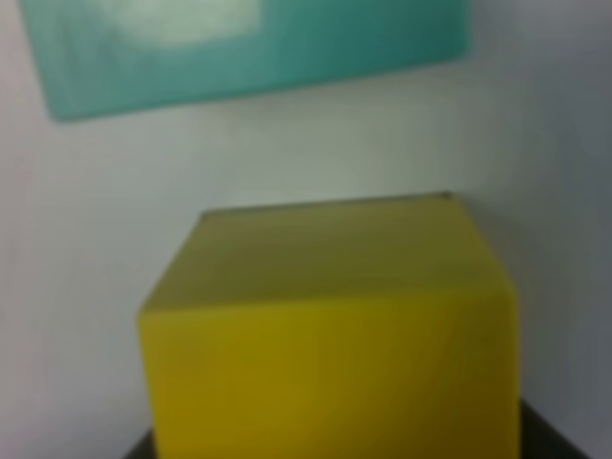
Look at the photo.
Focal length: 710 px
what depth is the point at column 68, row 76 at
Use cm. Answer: The depth is 10.2 cm.
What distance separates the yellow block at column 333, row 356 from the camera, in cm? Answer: The depth is 7.9 cm.
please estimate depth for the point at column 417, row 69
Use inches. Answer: I'd say 4.1 in.
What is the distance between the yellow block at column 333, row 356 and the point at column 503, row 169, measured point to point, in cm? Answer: It's about 4.7 cm.
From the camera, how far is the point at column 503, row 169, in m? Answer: It's about 0.109 m away.
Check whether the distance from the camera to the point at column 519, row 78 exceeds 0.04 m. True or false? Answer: true
